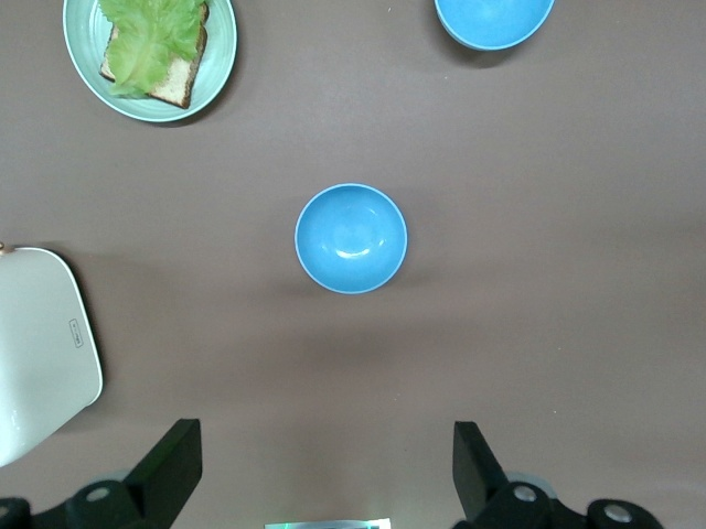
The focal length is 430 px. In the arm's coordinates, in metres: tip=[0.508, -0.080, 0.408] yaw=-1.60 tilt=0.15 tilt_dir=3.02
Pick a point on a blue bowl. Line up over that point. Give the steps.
Blue bowl: pixel (351, 230)
Where the gripper would land: (352, 245)
Error right in the image: about -0.002 m
Error up in the image: about 0.019 m
Image right, in the arm's axes = (cos(yaw), sin(yaw)) = (cos(-1.60), sin(-1.60)) = (-0.029, -1.000)
Image up, in the arm's axes = (-sin(yaw), cos(yaw)) = (1.000, -0.029)
Move = error right * image right + error up * image up = -0.002 * (-0.029, -1.000) + 0.019 * (1.000, -0.029) = (0.019, 0.001) m
Goal = tip + move = (0.508, -0.080) + (0.019, 0.001) = (0.527, -0.079) m
Length of the move = sqrt(0.019^2 + 0.001^2) = 0.019 m
Lined up before moving (within 0.02 m)? 0.019 < 0.02, so yes
